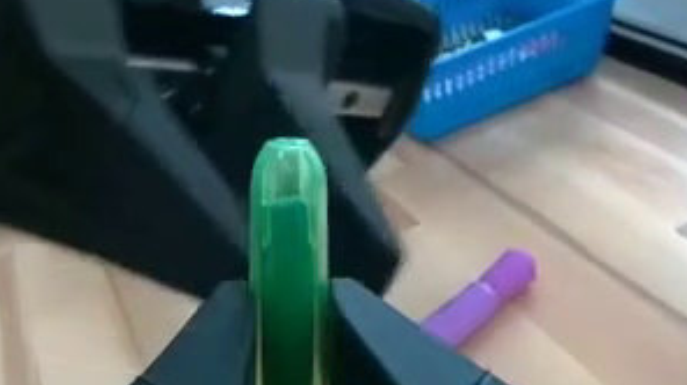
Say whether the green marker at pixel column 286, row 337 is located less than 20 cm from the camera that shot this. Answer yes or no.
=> yes
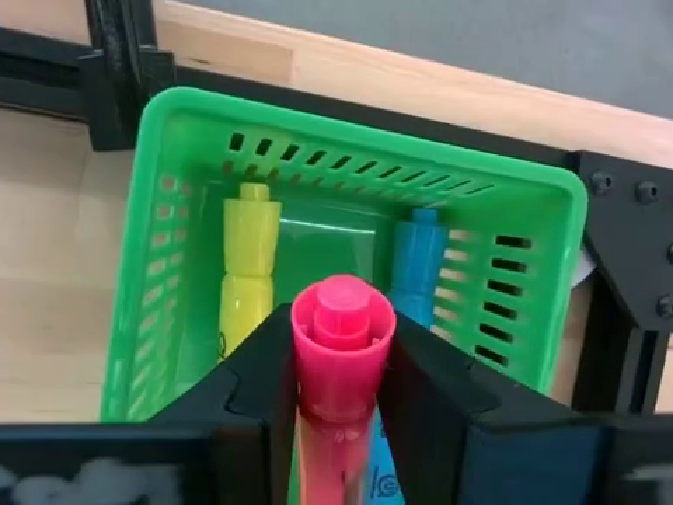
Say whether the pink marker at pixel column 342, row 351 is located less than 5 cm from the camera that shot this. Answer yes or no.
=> no
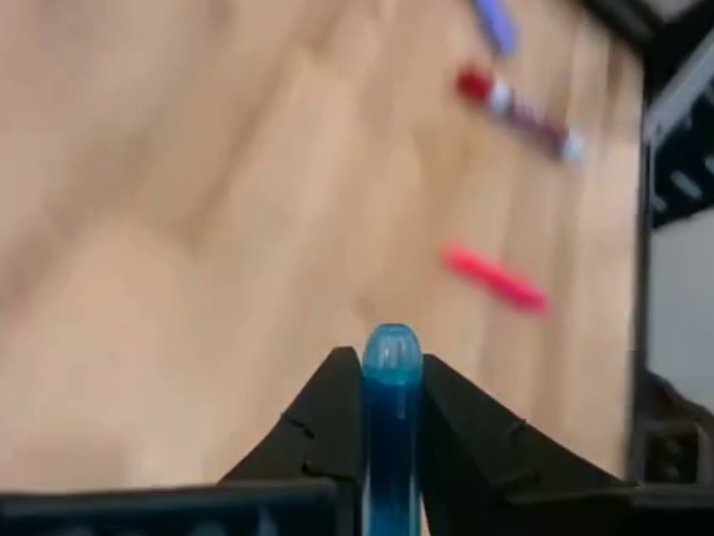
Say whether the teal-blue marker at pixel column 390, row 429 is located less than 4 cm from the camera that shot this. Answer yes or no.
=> no
